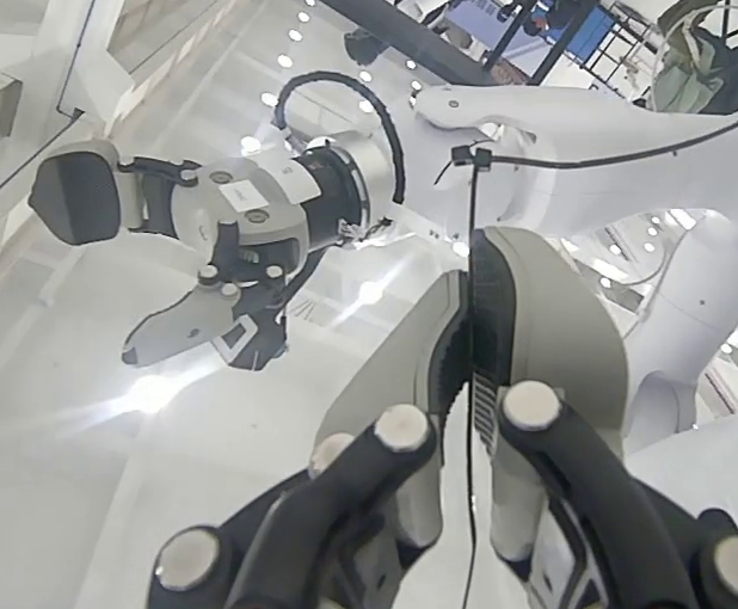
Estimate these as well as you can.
Query: Is point (x=374, y=414) more in the foreground than point (x=77, y=483)? Reply YES or NO.
Result: YES
Query: How far away does point (x=51, y=460) sit from the point where this was shot, in centimetres?
Result: From where the picture was taken, point (x=51, y=460) is about 407 centimeters away.
Query: Is point (x=12, y=256) in front of point (x=2, y=488), as seen from the camera? Reply YES or NO.
Result: NO
Query: Say the depth of point (x=676, y=313). In centimetres, please.
Result: Along the camera's viewing axis, point (x=676, y=313) is 51 centimeters out.
Query: Point (x=707, y=289) is how far from the camera, in centimetres?
Result: Point (x=707, y=289) has a depth from the camera of 49 centimeters.
Query: Next, the distance between point (x=77, y=483) and point (x=374, y=414). In centimetres, please.
Result: A straight line from point (x=77, y=483) to point (x=374, y=414) would be 454 centimeters long.
